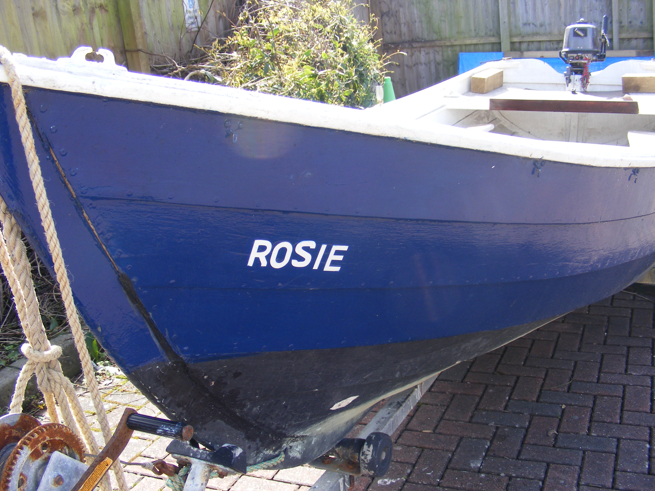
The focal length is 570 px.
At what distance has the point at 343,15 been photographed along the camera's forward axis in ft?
17.7

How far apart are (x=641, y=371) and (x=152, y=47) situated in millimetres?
4216

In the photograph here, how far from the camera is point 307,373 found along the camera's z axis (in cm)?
183

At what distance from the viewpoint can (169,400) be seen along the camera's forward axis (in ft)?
5.41

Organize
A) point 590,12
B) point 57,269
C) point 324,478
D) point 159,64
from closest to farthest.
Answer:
point 57,269
point 324,478
point 159,64
point 590,12

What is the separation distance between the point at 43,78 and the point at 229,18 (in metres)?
4.73

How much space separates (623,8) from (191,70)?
19.2 ft

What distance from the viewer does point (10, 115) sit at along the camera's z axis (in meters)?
1.31

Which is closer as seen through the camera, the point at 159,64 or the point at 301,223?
the point at 301,223

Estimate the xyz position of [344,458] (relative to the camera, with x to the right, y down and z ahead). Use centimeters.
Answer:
(6, 75, 201)

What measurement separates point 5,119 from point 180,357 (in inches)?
30.2

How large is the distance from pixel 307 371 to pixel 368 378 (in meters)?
0.29

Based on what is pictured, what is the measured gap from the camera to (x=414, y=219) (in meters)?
1.79

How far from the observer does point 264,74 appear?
461 cm

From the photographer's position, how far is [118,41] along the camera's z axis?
174 inches

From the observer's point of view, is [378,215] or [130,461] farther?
[130,461]

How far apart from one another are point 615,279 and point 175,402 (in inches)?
92.6

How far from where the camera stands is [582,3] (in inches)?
299

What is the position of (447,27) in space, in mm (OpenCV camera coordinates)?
(1779, -3245, 8433)

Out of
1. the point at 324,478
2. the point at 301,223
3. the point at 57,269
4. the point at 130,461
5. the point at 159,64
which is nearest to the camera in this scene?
the point at 57,269

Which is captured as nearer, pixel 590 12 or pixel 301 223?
pixel 301 223

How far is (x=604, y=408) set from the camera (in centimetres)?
273

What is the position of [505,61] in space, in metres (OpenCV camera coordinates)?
(1.50, -1.55, 4.79)
